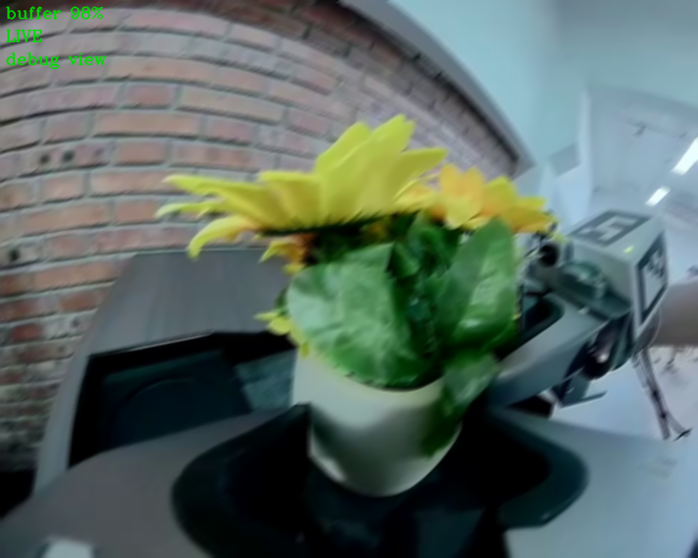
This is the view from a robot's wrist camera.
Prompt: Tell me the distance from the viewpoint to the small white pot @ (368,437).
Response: Approx. 0.070 meters.

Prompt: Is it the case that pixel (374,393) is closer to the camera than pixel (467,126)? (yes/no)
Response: Yes.

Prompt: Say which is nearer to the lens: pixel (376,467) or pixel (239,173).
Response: Pixel (376,467).

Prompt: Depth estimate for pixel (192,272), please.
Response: Approx. 0.372 meters.

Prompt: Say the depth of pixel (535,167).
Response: Approx. 1.013 meters.

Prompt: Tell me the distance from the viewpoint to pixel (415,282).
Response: Approx. 0.081 meters.

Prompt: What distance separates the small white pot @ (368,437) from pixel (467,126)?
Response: Approx. 1.118 meters.

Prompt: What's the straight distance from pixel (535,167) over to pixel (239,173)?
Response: Approx. 1.501 meters.

